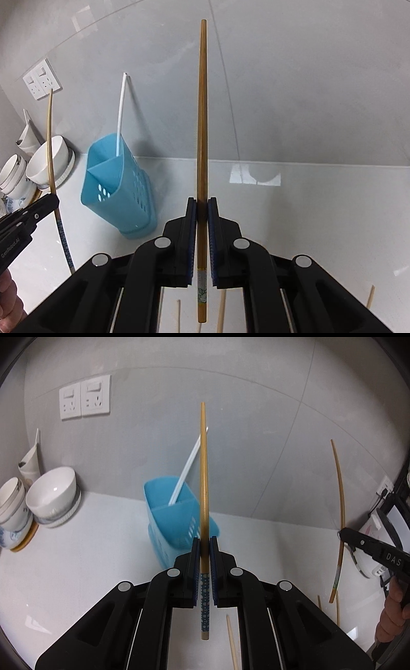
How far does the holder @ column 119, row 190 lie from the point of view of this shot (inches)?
~10.5in.
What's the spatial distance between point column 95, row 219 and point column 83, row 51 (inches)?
~14.2in.
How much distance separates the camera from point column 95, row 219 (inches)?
~15.7in.
